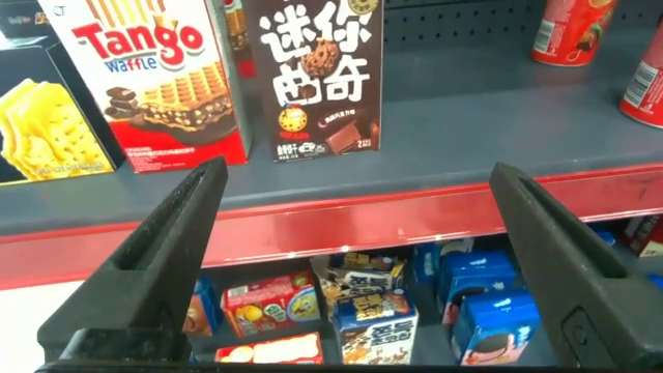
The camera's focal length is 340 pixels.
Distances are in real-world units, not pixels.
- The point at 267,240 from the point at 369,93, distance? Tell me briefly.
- 133 millimeters or so.
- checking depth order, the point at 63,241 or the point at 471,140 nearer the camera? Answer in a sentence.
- The point at 63,241 is closer to the camera.
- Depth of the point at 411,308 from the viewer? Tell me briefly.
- Looks like 441 millimeters.
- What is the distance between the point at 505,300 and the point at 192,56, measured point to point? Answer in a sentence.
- My estimate is 477 millimeters.
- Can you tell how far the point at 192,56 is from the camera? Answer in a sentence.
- The point at 192,56 sits about 231 millimeters away.
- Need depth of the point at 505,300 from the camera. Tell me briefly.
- 468 millimeters from the camera.
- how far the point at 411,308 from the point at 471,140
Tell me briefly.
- 243 millimeters
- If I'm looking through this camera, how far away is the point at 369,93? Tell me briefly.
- Somewhere near 257 millimeters.
